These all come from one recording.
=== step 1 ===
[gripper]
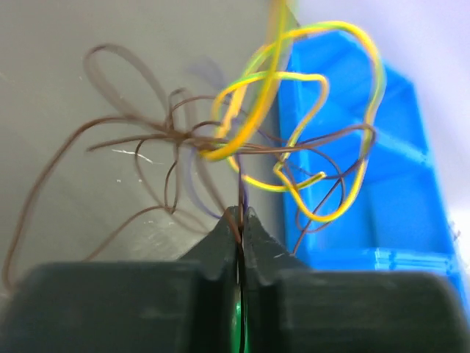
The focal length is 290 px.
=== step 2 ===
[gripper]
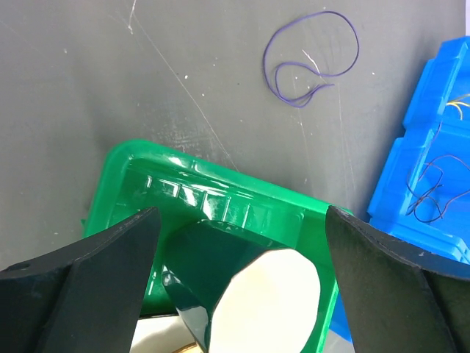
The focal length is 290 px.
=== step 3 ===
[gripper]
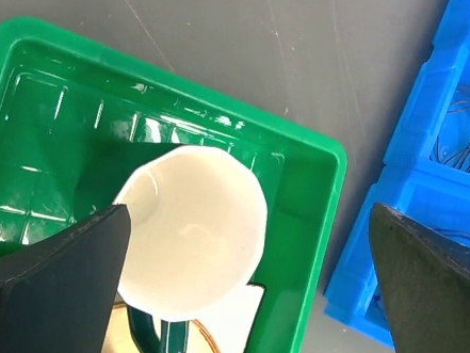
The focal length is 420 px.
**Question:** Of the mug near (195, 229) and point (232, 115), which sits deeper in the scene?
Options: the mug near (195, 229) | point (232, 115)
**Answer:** point (232, 115)

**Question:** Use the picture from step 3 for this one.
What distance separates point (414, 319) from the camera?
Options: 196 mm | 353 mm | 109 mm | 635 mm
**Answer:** 109 mm

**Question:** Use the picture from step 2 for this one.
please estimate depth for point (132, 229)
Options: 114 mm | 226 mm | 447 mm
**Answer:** 114 mm

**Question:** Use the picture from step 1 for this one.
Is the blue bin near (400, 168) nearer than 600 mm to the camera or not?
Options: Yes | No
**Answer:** Yes

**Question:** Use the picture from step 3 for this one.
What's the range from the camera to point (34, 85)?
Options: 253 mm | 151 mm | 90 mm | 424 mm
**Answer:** 253 mm

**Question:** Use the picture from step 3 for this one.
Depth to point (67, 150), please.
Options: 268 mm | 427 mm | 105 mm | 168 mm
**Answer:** 268 mm

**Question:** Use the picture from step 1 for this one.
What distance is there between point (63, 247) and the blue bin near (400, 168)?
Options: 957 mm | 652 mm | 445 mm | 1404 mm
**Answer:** 445 mm

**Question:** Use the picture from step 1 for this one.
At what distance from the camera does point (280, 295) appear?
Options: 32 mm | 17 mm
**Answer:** 32 mm

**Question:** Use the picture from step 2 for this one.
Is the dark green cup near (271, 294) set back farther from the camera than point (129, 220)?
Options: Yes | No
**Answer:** Yes

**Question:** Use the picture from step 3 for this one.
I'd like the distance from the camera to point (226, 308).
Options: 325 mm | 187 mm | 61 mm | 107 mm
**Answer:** 325 mm

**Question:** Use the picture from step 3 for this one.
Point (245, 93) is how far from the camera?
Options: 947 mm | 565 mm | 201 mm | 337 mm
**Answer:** 337 mm

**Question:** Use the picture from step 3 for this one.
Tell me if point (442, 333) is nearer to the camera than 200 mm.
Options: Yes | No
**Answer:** Yes

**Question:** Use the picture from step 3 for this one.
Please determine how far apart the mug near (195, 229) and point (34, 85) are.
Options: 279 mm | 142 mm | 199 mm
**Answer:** 142 mm

